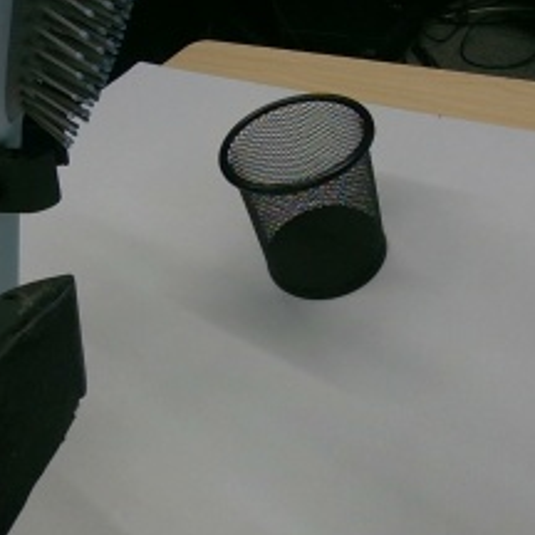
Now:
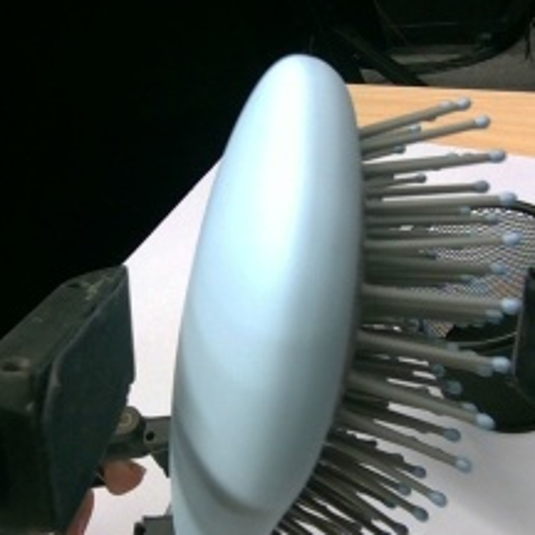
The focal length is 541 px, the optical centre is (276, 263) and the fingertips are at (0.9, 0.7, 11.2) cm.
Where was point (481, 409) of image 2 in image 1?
[272, 266]
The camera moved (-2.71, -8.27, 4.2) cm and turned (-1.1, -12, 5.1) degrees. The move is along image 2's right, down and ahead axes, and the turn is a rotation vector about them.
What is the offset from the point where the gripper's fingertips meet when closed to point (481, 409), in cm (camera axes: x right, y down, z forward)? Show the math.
In image 1: (272, 266)
Lens distortion: small
Without the rotation = (272, 266) rotated by (1.1, 12, -5.1) degrees = (386, 251)
Shift in y = 251 − 409 = -158 px
Pixels from centre = 251 − 263 = -12 px
Depth = (focal length × move down − pixels from centre × move ahead) ÷ shift = (541 × (-8.27) − (-12) × 4.2) ÷ (-158) = (-4474.07 − (-50.4)) ÷ (-158) = -4423.67 ÷ (-158) = 28.0 cm
Right of the camera = (x − centre x) × depth ÷ focal length = (481 − 276) × 28.0 ÷ 541 = 10.6 cm
Down from the camera = (y − centre y) × depth ÷ focal length = (409 − 263) × 28.0 ÷ 541 = 7.6 cm
Offset = (right, down, depth) − fingertips = (10.6, 7.6, 28.0) − (0.9, 0.7, 11.2) = (9.7, 6.9, 16.8) cm
Would the fingertips close on that exact spot? no
